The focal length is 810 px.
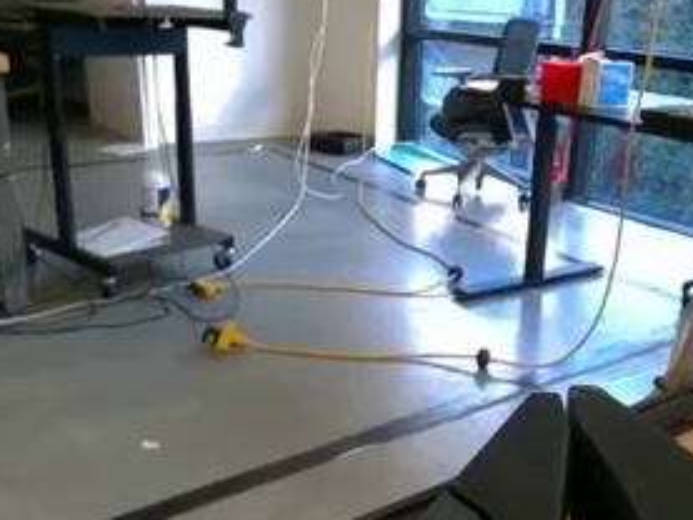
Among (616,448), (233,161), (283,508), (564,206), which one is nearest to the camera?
(616,448)

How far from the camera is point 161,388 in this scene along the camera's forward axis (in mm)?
2202

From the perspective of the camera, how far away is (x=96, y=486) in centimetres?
178.6

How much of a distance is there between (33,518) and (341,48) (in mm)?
3814

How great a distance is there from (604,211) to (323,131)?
2019 mm

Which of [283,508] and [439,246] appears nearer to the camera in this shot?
[283,508]

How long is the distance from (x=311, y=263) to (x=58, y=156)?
0.94 meters

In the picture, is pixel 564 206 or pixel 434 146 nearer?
pixel 564 206

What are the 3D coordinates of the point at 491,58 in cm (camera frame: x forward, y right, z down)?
(447.0, 81.6, -112.2)

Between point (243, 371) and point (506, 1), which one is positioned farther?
point (506, 1)

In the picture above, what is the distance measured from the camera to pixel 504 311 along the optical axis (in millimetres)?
2737

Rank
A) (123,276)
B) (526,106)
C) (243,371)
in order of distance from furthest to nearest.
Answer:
1. (123,276)
2. (526,106)
3. (243,371)

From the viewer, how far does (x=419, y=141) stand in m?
5.01

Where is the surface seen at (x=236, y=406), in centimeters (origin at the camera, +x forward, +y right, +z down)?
(210.9, -26.9, 37.1)

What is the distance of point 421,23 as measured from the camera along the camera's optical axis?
16.046 feet

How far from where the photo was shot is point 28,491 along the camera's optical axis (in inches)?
70.26

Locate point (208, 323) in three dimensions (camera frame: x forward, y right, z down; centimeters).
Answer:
(262.6, -41.6, 20.1)

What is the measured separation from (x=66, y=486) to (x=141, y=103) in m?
3.23

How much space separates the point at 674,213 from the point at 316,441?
2.30 metres

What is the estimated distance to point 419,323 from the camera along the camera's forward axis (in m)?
2.63

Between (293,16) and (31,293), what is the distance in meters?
2.75

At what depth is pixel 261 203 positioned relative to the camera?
3.98m

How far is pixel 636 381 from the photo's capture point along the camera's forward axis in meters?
2.22
